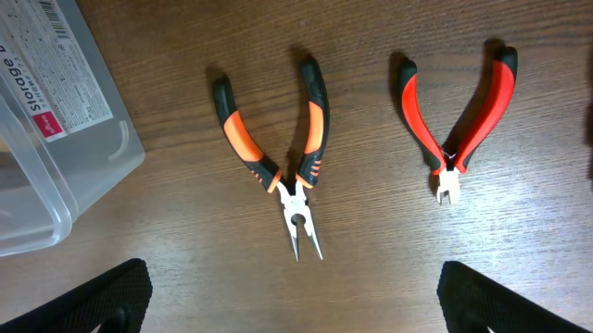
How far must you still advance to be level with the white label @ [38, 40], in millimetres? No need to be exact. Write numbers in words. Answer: one hundred nine millimetres
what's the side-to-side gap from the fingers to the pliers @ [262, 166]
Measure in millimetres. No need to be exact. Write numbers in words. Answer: left twenty-four millimetres
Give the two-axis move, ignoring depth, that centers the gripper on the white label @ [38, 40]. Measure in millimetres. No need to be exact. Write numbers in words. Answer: left one hundred forty-five millimetres, up sixty-six millimetres
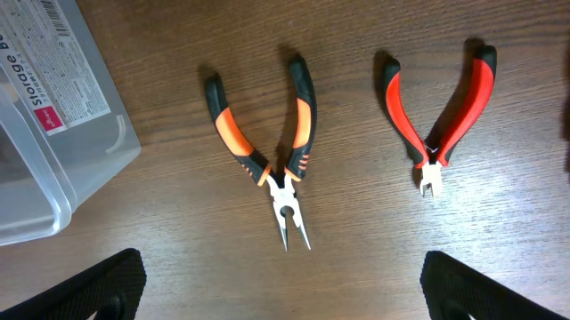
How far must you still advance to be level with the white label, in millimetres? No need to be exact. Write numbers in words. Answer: one hundred two millimetres
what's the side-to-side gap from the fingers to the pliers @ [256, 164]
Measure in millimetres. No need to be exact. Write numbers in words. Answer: left twenty-one millimetres
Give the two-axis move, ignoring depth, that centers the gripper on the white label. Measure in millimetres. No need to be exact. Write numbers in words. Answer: left one hundred thirty-four millimetres, up thirty millimetres
